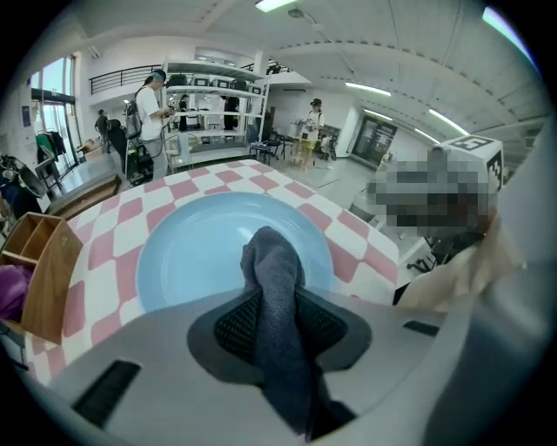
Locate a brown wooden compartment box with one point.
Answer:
[39,270]

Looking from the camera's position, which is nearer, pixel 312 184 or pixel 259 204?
pixel 259 204

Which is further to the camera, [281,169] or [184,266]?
[281,169]

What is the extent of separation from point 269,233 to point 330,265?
0.352ft

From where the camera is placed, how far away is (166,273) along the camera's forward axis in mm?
136

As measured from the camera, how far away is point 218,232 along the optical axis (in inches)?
8.09

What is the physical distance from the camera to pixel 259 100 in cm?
239.0

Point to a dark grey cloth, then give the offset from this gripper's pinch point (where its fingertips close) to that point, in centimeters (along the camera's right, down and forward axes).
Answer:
(277,280), offset (-0.8, -1.2, -2.1)

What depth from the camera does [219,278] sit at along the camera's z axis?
6.17 inches

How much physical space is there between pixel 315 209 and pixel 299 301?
0.260 meters

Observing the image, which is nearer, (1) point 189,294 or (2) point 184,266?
(1) point 189,294

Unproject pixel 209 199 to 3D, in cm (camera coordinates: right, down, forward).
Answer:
(-12.4, -4.2, 22.1)

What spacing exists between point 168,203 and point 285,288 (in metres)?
0.303

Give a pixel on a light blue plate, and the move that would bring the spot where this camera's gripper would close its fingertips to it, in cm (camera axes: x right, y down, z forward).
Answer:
[201, 244], offset (-12.4, -1.9, 7.2)

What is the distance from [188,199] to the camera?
25.9 centimetres

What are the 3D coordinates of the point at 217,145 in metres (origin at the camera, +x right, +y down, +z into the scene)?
(-1.493, -1.905, 2.808)

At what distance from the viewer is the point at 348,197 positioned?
2.410 meters

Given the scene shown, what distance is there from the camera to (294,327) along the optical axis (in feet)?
0.255

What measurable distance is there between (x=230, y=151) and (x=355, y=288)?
10.991 ft

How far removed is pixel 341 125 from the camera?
4.204 metres
